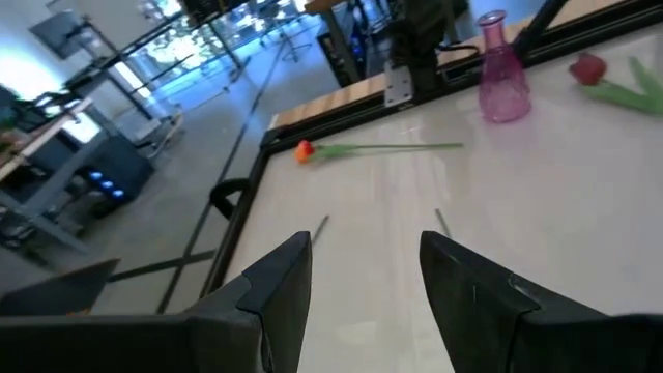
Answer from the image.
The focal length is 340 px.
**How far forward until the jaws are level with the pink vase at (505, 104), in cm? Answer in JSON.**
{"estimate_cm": 37.7}

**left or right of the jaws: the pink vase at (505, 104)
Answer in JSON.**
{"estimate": "right"}

